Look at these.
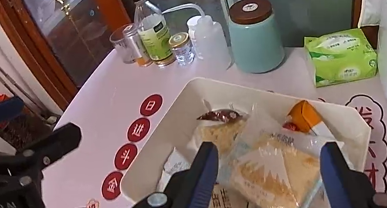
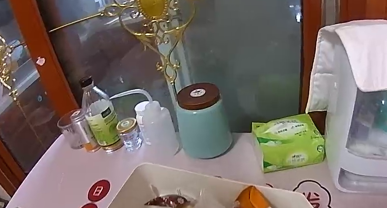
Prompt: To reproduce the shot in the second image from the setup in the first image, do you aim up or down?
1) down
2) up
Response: 2

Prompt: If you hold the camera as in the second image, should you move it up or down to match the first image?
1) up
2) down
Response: 2

